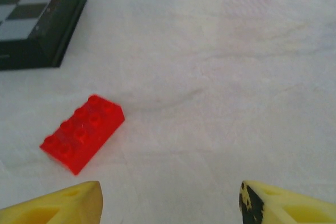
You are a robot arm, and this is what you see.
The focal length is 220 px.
Along the tool axis, the red block at [83, 132] sits beyond the tool tip by 7.7 cm.
The left/right displacement of the red block at [83, 132] relative to the tool tip is 6.6 cm to the left.
